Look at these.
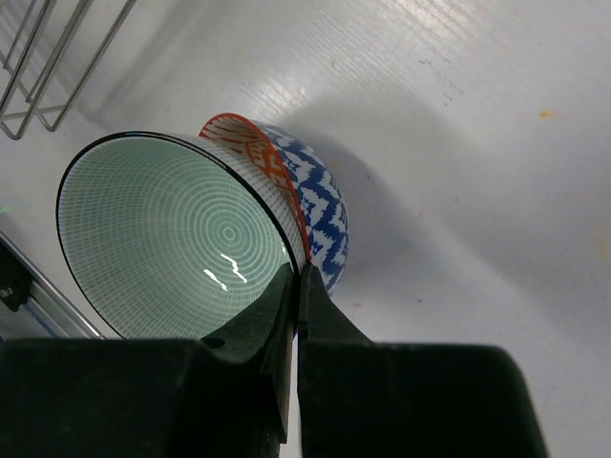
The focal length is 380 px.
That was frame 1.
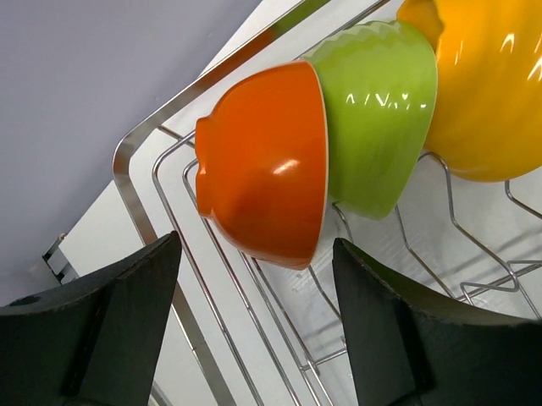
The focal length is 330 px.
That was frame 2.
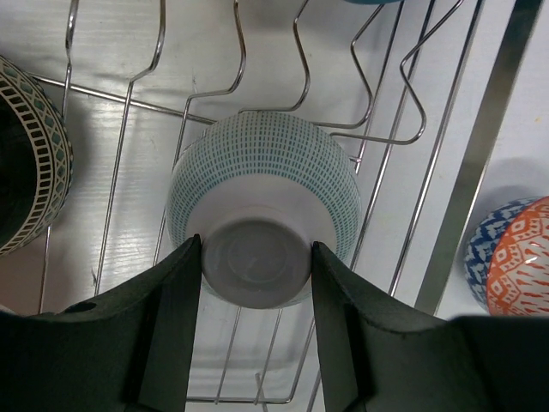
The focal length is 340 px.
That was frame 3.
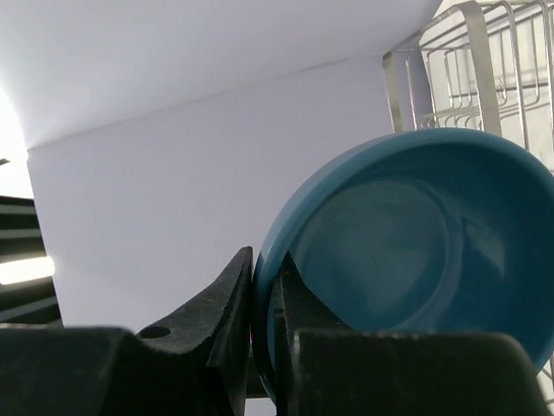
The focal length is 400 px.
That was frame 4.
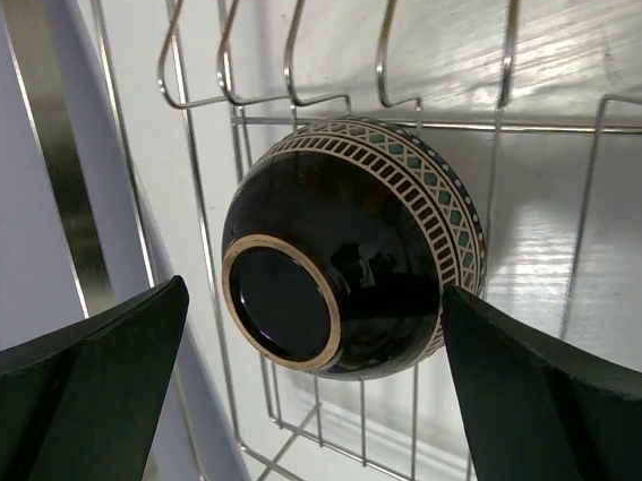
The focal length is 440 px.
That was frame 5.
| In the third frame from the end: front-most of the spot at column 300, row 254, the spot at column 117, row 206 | The spot at column 300, row 254 |
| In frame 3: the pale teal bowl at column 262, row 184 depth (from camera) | 14.3 centimetres |
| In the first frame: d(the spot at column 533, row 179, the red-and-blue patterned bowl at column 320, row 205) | 10.7 centimetres |
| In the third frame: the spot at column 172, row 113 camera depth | 21.2 centimetres |
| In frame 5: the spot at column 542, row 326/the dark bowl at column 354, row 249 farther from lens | The spot at column 542, row 326 |
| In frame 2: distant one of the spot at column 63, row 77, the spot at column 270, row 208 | The spot at column 63, row 77 |
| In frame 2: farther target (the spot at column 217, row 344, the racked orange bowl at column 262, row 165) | The spot at column 217, row 344 |
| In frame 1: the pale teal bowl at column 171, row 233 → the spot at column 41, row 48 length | 21.8 centimetres |
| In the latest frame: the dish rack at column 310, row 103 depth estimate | 22.8 centimetres |
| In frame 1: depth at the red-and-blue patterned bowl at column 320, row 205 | 16.0 centimetres |
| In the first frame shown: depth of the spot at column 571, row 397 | 21.0 centimetres |
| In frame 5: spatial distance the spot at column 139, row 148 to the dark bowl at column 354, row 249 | 24.6 centimetres |
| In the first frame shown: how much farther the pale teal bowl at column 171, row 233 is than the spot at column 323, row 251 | 3.0 centimetres |
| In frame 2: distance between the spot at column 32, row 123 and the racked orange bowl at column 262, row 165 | 20.9 centimetres |
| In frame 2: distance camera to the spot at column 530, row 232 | 23.0 centimetres |
